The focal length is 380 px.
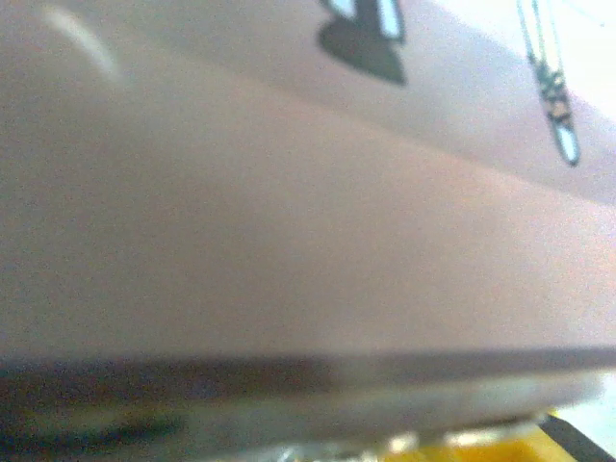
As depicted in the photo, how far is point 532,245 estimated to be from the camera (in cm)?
16.8

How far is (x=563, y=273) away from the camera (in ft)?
0.574

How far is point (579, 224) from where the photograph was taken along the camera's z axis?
0.194 meters

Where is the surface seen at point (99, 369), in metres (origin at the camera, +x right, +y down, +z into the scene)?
(-0.042, 0.028, 0.077)

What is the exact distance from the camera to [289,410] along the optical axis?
0.095 metres

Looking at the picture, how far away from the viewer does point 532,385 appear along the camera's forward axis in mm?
149

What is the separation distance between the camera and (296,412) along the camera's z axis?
0.096 meters

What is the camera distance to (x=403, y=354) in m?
0.118

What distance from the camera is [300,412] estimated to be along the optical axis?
0.096 m

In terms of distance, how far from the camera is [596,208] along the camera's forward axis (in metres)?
0.207
